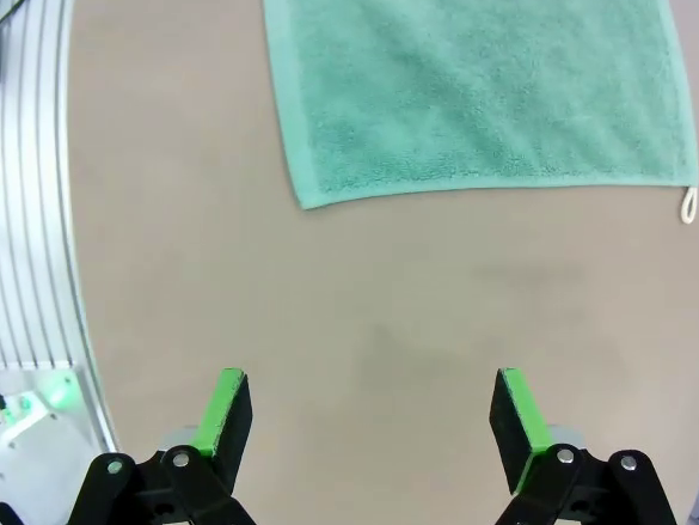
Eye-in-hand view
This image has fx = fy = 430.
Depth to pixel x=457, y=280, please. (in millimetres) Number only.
286

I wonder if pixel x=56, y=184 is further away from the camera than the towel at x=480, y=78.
Yes

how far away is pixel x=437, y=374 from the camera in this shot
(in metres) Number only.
0.295

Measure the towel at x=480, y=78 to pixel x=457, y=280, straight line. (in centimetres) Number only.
14.0

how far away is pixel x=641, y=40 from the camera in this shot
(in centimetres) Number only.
26.3

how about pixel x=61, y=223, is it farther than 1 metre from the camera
No

